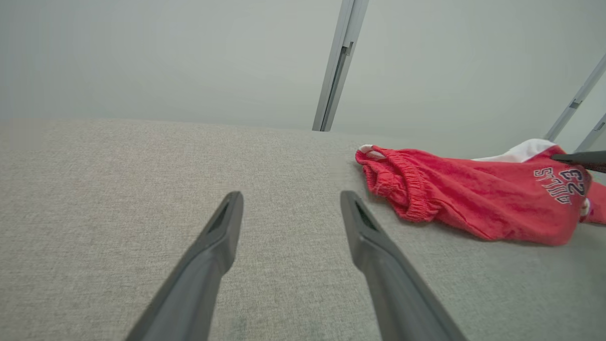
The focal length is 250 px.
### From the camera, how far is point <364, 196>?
About 282 mm

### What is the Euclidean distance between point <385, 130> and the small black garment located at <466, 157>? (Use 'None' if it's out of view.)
None

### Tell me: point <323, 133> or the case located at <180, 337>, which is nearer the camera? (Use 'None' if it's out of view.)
None

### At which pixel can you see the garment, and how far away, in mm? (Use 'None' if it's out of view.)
<478, 200>, 263 mm

